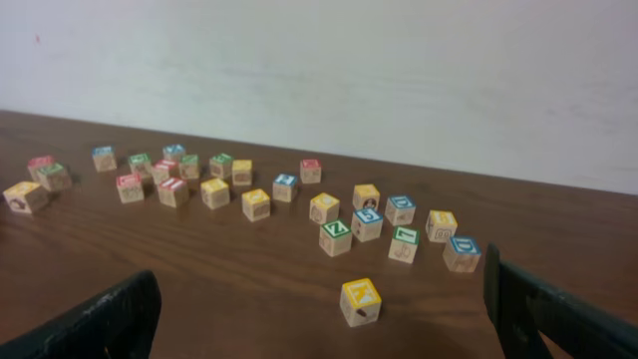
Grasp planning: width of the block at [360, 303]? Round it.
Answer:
Approx. 4cm
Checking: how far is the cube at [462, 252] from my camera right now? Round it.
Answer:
Approx. 37cm
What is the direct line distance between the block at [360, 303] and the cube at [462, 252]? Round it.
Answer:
Approx. 15cm
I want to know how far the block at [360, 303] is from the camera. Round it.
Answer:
Approx. 31cm
